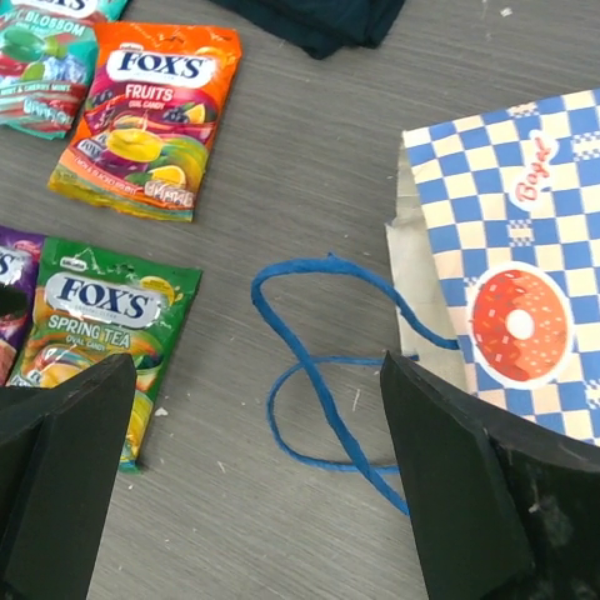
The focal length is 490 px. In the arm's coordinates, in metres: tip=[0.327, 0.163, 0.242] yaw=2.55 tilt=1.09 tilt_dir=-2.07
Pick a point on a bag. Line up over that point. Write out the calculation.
Bag: at (570, 275)
Spot straight below the gripper: (317, 392)
Error right in the image ≈ 0.120 m
Error up in the image ≈ 0.040 m
Image right, in the arm's axes = (cos(yaw), sin(yaw)) = (cos(2.55), sin(2.55)) = (-0.830, 0.558)
Image up, in the arm's axes = (-sin(yaw), cos(yaw)) = (-0.558, -0.830)
Move = error right × image right + error up × image up = 0.120 × (-0.830, 0.558) + 0.040 × (-0.558, -0.830) = (-0.122, 0.034) m
New position = tip + move = (0.327, 0.163) + (-0.122, 0.034) = (0.205, 0.197) m
Length of the move = √((-0.122)² + 0.034²) = 0.127 m
Already lined up (within 0.02 m)? 0.127 ≥ 0.02, so no
